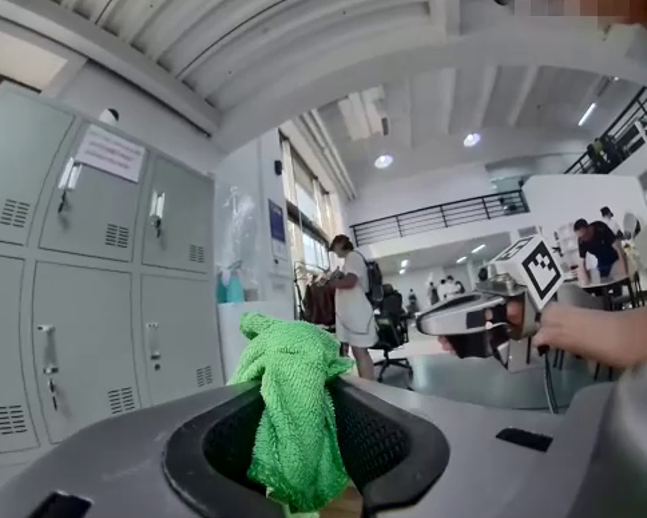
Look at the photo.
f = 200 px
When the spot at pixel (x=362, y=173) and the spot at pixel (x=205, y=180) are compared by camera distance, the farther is the spot at pixel (x=362, y=173).
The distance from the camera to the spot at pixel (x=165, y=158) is 0.605 metres.
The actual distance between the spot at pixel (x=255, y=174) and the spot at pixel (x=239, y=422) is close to 2.358 metres.
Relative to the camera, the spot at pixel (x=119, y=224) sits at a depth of 0.420 metres.
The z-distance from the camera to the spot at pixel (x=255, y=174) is 2.083 metres.
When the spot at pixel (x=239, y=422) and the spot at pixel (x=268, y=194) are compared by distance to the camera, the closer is the spot at pixel (x=239, y=422).
